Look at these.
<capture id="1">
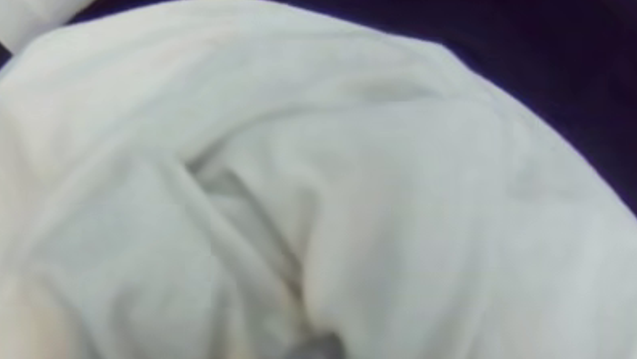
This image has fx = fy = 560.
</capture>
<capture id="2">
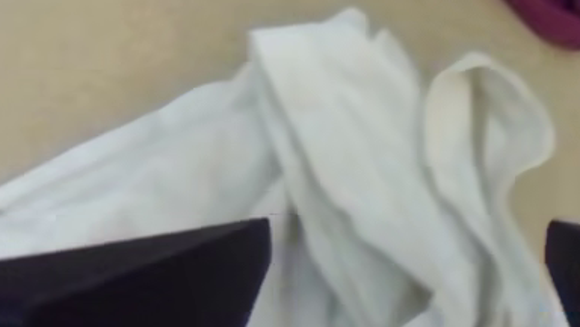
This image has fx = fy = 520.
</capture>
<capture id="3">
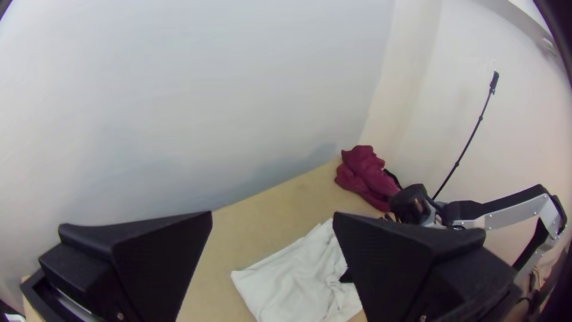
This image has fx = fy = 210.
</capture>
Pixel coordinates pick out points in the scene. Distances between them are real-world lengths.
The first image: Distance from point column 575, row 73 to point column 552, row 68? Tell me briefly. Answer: Just about 1.0 cm.
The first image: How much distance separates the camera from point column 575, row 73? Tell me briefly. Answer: Around 19.5 cm.
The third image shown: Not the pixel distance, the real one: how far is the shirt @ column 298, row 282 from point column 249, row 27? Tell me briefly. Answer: The distance is about 55.3 cm.
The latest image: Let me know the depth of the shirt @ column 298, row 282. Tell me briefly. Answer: It's roughly 35.7 cm from the lens.
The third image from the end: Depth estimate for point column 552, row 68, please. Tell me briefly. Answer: It's about 19.6 cm away.
